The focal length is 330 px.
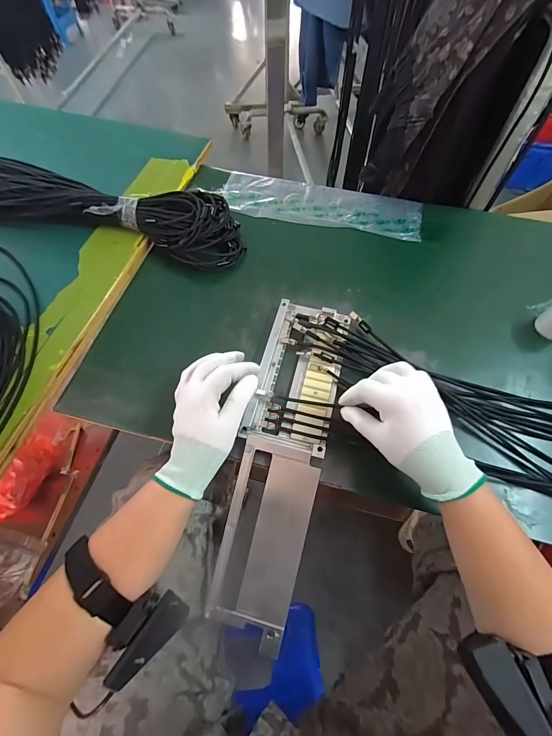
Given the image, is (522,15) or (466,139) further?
(466,139)

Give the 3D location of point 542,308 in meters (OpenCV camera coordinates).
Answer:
(0.353, -0.079, 0.441)

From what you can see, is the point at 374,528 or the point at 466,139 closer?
the point at 466,139

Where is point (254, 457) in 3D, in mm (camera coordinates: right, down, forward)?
(-25, 101, 375)

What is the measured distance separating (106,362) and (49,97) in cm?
215.2

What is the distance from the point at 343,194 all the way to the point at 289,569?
1.879ft

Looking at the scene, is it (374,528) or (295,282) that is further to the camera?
(374,528)

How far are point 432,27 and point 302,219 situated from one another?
0.938ft

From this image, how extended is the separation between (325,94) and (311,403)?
6.776 feet

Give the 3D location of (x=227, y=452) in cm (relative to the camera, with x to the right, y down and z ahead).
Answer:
(-5.0, 8.7, 34.2)

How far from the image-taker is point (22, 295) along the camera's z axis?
1.516 feet

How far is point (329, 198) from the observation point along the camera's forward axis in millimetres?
570

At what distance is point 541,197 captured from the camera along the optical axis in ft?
4.42

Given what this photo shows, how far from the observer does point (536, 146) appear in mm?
1471

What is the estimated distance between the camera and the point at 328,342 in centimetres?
42.6

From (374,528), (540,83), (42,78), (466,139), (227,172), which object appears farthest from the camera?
(42,78)

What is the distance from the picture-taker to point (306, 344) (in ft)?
1.43

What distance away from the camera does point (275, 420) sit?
391 mm

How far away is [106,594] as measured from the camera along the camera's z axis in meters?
0.28

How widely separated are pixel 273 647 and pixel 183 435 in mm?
243

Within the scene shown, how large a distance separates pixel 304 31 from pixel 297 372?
1214mm

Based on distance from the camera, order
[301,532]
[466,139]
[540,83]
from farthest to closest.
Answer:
[466,139]
[540,83]
[301,532]

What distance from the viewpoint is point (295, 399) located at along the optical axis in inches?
15.99
